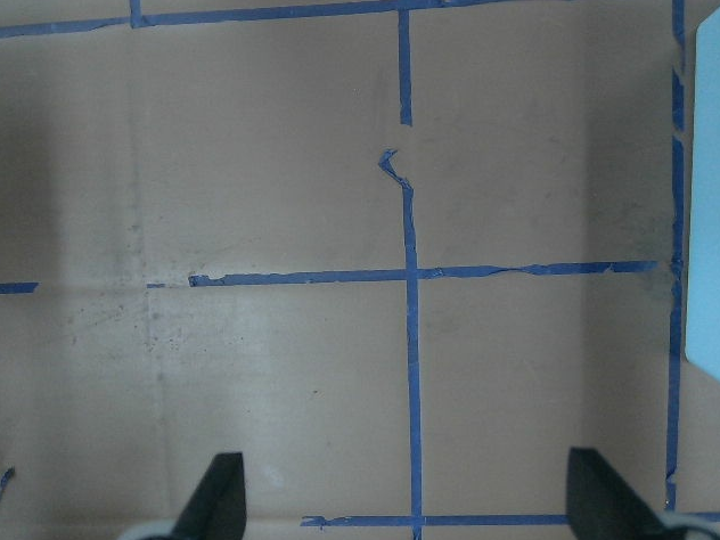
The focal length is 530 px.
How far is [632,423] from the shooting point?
48.7 centimetres

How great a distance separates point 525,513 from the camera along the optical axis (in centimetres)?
50.3

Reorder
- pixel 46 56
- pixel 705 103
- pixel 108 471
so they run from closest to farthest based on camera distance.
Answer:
pixel 705 103 < pixel 46 56 < pixel 108 471

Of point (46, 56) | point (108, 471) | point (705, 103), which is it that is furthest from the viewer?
point (108, 471)

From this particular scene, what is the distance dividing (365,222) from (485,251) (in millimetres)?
114

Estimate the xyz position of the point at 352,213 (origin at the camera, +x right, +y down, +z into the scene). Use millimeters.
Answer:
(-7, -52, 485)

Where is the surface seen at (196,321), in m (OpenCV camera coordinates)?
(-0.156, 0.049, 0.505)

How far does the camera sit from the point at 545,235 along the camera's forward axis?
18.70 inches

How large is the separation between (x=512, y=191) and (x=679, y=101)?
0.16m

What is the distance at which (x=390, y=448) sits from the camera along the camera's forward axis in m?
0.51

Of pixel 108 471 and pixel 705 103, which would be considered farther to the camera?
pixel 108 471

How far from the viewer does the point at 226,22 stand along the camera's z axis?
18.66 inches

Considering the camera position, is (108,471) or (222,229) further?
(108,471)

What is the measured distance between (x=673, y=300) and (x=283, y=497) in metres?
0.41

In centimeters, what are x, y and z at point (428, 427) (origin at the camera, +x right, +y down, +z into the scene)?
(6.6, 15.0, 50.1)

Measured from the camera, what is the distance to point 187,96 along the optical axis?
483 millimetres

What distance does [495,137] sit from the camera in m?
0.47

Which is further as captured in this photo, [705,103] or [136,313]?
[136,313]

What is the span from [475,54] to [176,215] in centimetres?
31.0

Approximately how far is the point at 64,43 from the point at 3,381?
33.1 centimetres

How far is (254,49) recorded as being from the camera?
1.558 ft

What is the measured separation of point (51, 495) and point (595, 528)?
22.58 inches

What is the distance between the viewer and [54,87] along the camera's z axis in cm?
49.0
